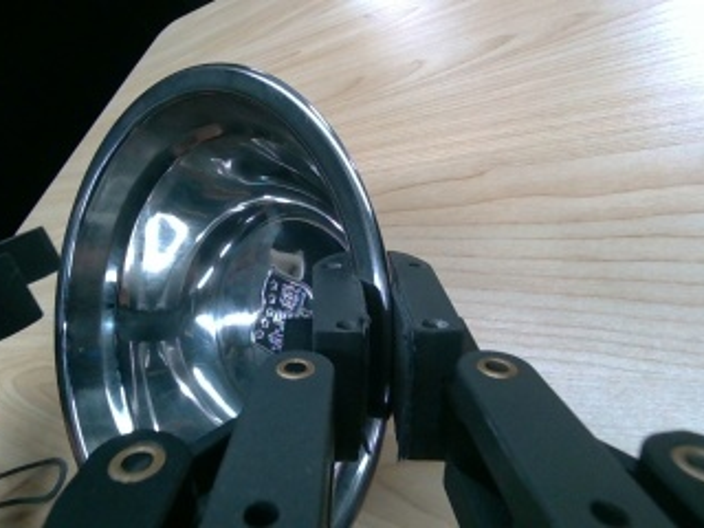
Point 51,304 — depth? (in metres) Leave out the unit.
0.343
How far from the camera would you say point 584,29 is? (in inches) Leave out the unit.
8.9
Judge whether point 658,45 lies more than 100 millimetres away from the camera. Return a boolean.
true
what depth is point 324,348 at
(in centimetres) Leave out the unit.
7.4
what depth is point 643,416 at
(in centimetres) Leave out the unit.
13.2
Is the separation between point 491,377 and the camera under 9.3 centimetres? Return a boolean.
true
